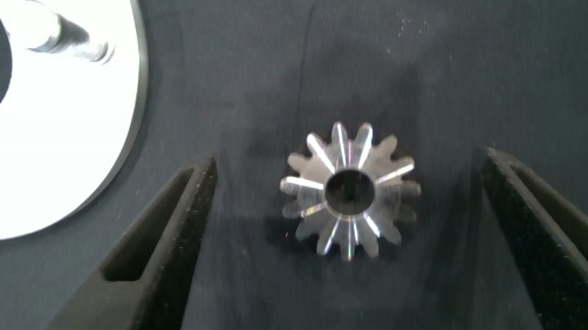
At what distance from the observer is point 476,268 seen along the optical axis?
0.452ft

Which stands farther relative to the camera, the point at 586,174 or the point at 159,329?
the point at 586,174

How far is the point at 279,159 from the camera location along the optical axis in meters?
0.14

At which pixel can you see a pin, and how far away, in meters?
(55, 29), 0.111 meters

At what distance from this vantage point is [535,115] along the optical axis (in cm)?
12.7

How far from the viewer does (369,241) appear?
120 millimetres

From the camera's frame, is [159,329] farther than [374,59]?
No

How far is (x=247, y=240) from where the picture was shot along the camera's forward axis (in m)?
0.15

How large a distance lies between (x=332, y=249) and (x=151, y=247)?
72 mm

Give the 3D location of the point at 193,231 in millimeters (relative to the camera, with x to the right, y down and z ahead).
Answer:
(-27, 18, 106)

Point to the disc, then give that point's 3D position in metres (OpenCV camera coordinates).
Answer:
(67, 121), at (-0.080, -0.015, 0.140)

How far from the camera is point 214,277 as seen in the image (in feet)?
0.50

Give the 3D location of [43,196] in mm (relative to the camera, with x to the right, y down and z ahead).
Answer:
(-93, 12, 147)

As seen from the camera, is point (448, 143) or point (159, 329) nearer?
point (159, 329)

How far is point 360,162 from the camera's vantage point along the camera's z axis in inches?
4.60

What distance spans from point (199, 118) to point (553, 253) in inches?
4.62

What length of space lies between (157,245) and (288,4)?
9.1 centimetres

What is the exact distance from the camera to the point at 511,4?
0.404ft

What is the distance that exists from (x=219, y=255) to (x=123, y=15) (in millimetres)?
92
